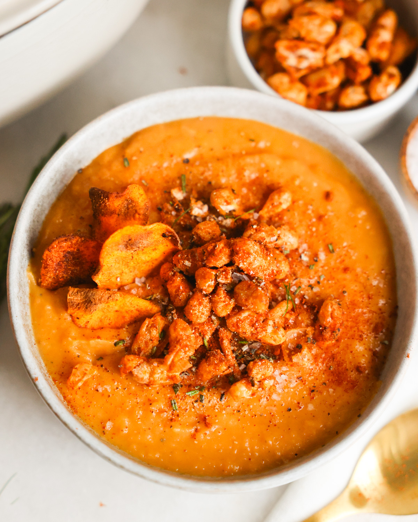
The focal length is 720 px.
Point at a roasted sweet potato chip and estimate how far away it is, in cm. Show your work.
Position in the image: (106, 308)
Edges: (68, 306), (159, 310)
Size in the image = √((159 − 68)² + (310 − 306)²) = 91 px
Actual size ≈ 3.4 cm
Depth = focal length × actual size ÷ size in the image = 720 × 3.4 ÷ 91 = 26.9 cm
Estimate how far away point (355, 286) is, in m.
0.285
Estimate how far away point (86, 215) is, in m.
0.285
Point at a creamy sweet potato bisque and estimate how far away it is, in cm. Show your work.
Position in the image: (214, 297)
Edges: (33, 255), (391, 334)
Size in the image = √((391 − 33)² + (334 − 255)²) = 367 px
Actual size ≈ 14.0 cm
Depth = focal length × actual size ÷ size in the image = 720 × 14.0 ÷ 367 = 27.5 cm
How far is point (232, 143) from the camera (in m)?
0.292
